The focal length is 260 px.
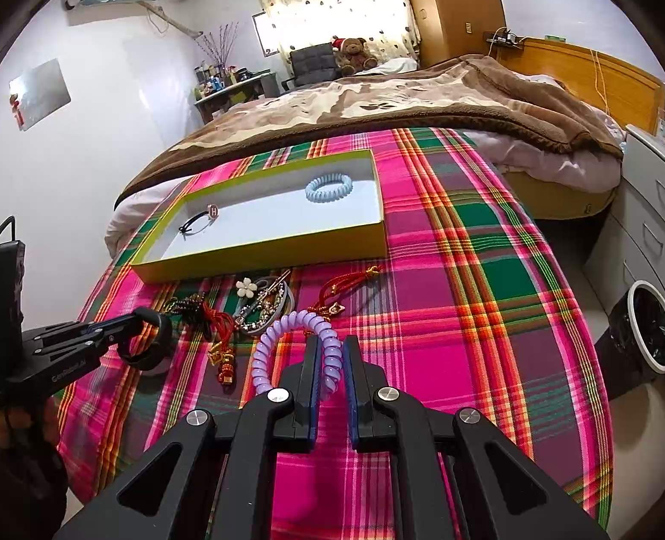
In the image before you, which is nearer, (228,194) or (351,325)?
(351,325)

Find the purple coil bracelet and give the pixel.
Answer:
[288, 332]

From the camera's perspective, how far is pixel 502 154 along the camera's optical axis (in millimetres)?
468

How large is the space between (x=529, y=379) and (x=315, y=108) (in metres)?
1.118

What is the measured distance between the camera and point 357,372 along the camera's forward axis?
8.6cm

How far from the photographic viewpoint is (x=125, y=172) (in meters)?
1.259

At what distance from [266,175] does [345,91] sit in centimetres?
111.6

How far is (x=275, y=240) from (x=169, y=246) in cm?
20.7

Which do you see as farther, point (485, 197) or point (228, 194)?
point (228, 194)

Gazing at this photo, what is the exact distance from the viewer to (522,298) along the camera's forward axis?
150 mm

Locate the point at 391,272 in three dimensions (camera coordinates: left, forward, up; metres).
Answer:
(-0.044, 0.195, -0.002)

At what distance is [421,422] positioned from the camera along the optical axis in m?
0.059

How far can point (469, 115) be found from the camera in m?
0.455

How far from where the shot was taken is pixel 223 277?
0.235 meters

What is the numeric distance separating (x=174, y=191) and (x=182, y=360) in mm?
431

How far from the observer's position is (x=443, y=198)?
0.793 feet

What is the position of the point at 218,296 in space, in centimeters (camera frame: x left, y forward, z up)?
(10.2, 21.9, -2.3)

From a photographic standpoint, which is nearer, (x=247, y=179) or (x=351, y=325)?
(x=351, y=325)
